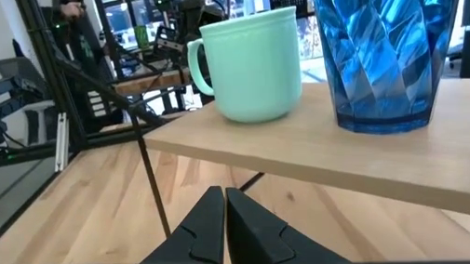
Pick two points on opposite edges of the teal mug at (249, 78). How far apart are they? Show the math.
Actual size ≈ 8.5 cm
Endpoints: (238, 19), (258, 121)
Size in pixels = √((258 − 238)² + (121 − 19)²) = 104 px
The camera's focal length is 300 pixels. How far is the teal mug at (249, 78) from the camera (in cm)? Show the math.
Depth = focal length × actual size / size in pixels = 300 × 8.5 / 104 = 24.5 cm
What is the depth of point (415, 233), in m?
0.311
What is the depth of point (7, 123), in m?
0.873
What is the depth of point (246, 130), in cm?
26.5
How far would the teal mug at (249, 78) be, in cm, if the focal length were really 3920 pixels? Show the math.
Depth = focal length × actual size / size in pixels = 3920 × 8.5 / 104 = 320.4 cm
